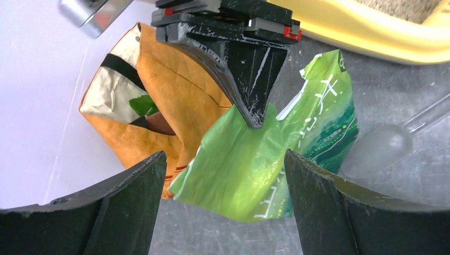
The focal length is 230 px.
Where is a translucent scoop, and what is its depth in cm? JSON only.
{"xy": [386, 145], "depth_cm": 35.7}
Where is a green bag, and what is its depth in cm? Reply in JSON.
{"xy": [232, 183], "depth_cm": 22.8}
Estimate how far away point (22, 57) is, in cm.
39.4
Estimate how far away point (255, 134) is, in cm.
23.6
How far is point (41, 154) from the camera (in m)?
0.435
